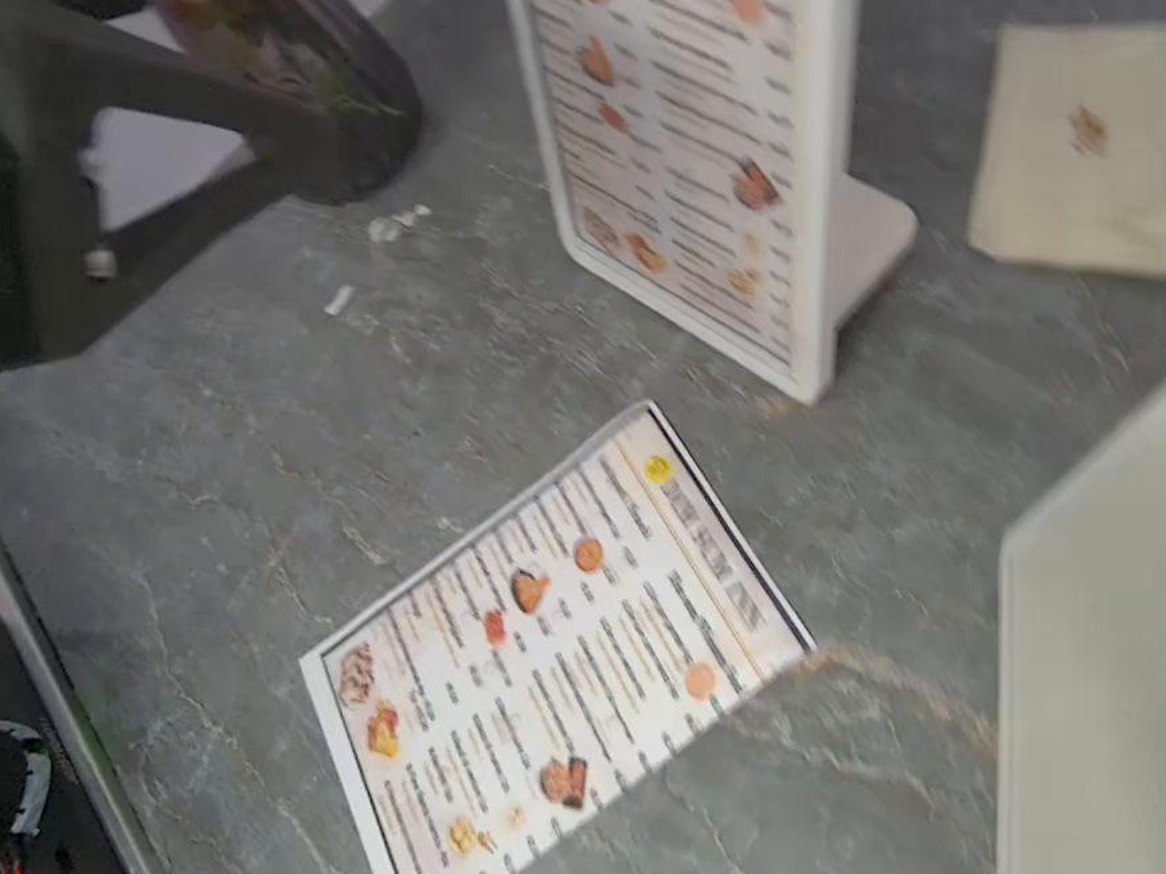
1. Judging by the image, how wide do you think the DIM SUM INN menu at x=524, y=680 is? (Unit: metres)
About 0.139 m.
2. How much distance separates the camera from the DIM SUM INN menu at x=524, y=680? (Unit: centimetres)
About 40.6 cm.
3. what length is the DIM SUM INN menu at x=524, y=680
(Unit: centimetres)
About 20.7 cm.
